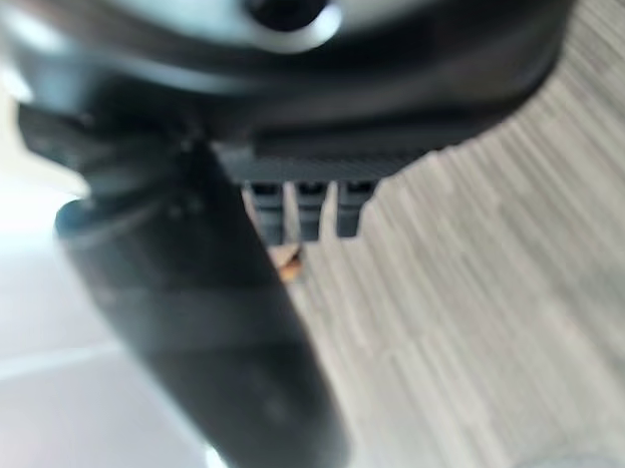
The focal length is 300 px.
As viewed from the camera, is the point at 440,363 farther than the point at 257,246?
Yes

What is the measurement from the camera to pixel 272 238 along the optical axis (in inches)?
5.61

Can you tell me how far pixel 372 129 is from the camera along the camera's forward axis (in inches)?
2.79

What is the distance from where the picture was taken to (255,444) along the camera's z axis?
2.62 inches

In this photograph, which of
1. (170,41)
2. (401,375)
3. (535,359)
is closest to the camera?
(170,41)

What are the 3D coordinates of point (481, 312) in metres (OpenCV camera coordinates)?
(0.395, 0.184, 0.710)

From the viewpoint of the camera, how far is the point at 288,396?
6.8cm

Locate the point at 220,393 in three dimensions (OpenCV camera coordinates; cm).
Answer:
(-1.9, 3.4, 6.2)

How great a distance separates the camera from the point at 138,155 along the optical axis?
0.060 meters

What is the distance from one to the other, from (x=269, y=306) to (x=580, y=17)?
790 mm

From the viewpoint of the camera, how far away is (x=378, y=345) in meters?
0.899

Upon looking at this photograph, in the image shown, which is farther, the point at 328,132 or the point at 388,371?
the point at 388,371

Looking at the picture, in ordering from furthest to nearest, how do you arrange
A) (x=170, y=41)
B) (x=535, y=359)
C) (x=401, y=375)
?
(x=401, y=375) > (x=535, y=359) > (x=170, y=41)

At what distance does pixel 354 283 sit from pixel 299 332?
0.900 m

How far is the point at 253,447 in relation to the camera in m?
0.067

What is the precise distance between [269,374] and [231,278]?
0.023 meters

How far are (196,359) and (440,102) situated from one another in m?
0.075

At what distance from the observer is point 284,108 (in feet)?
0.208

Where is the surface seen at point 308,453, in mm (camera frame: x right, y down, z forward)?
(-1, 53, 71)

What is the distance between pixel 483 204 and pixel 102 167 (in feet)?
2.605

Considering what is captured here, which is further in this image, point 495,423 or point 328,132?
point 495,423

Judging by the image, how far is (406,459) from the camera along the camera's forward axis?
0.837 m

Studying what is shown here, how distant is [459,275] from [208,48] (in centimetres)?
80.2
